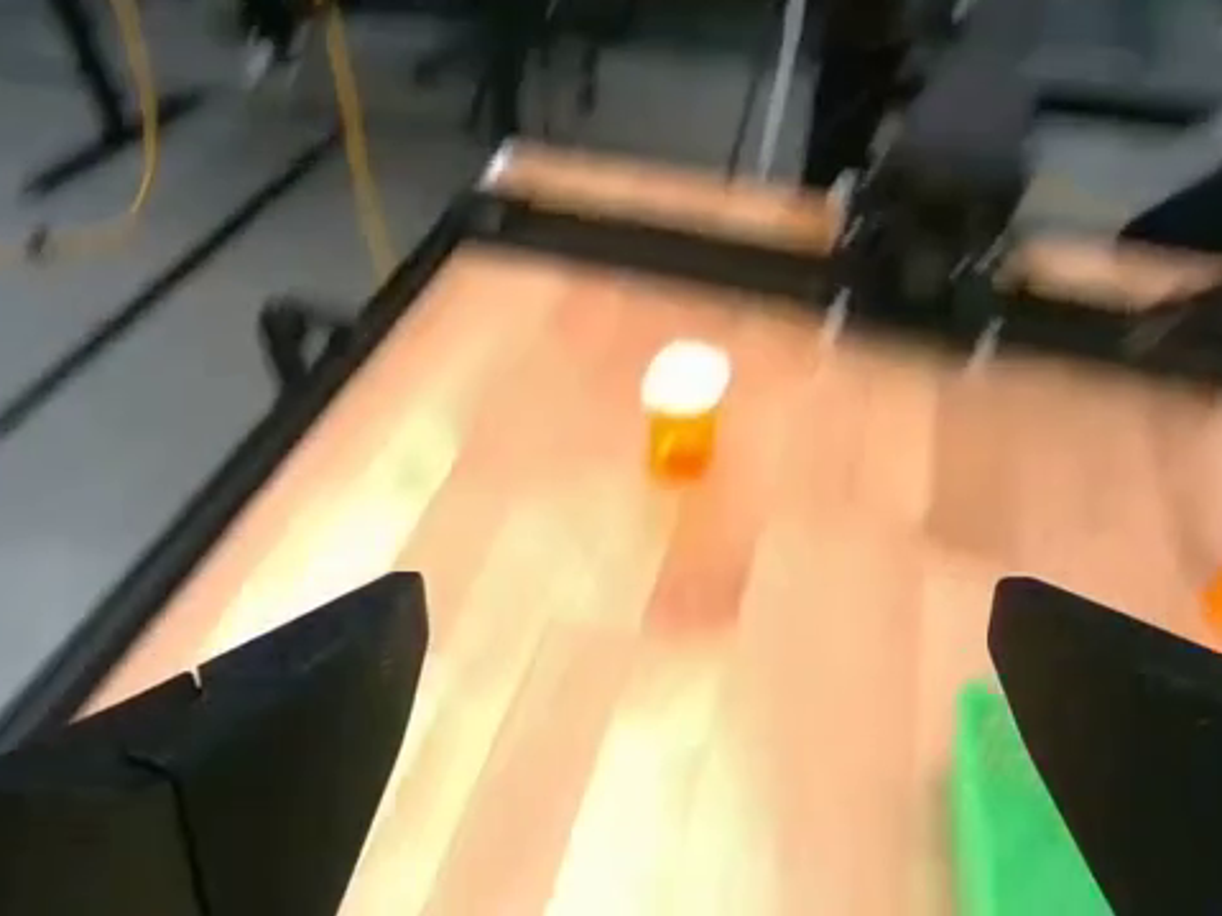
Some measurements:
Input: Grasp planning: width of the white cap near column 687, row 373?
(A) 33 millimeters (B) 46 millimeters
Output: B
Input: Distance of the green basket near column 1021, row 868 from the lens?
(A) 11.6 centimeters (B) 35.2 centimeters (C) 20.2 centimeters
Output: B
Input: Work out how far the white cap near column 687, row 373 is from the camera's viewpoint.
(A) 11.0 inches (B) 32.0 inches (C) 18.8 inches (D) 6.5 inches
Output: C
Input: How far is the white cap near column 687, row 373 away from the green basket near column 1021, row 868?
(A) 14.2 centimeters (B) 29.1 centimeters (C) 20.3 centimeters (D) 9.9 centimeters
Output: B
